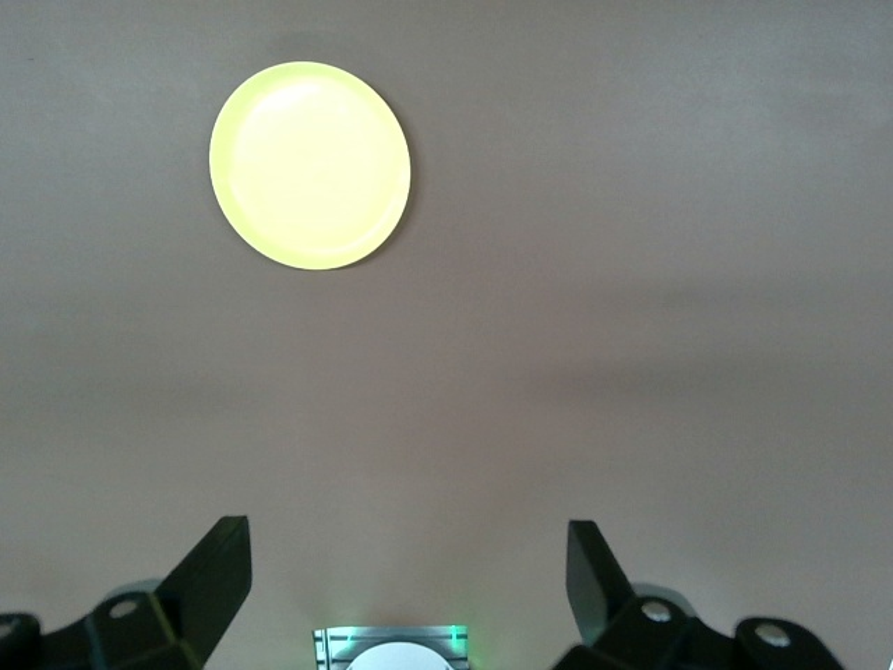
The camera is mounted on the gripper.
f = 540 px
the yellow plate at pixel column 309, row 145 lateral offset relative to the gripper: 11.8 centimetres left
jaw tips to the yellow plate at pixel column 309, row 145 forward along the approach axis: 36.6 centimetres
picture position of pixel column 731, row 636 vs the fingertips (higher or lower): lower
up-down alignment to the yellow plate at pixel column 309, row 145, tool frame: 19.8 centimetres up
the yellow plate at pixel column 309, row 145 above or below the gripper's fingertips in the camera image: above
